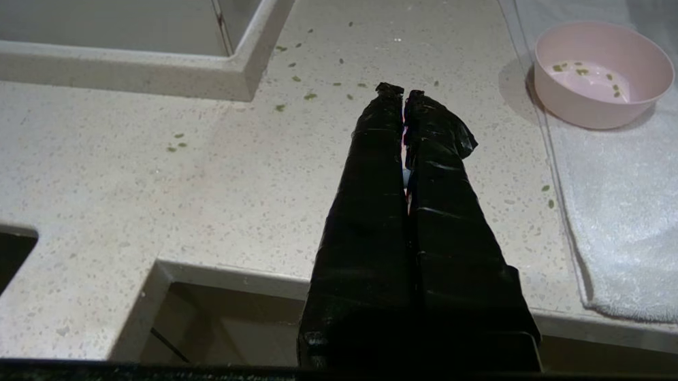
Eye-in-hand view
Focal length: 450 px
The breadth of the pale pink bowl is about one hundred twenty-one millimetres.
Relative to the camera, the pale pink bowl sits at a depth of four hundred fifty-five millimetres.
